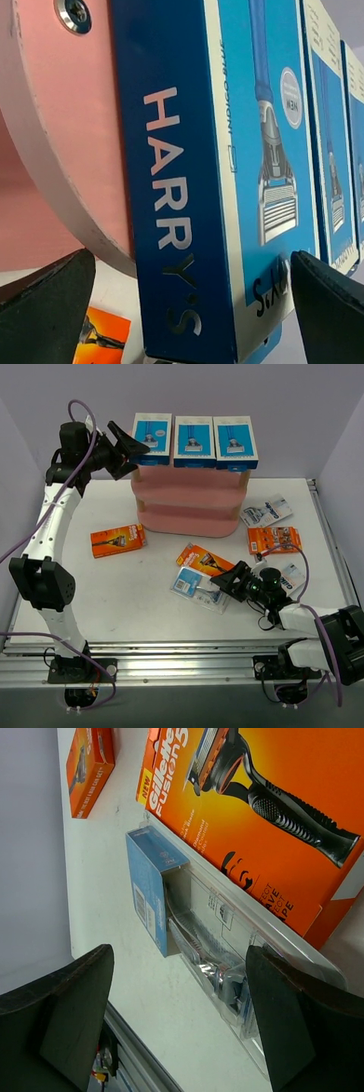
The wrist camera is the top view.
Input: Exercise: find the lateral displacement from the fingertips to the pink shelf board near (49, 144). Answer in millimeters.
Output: left 37
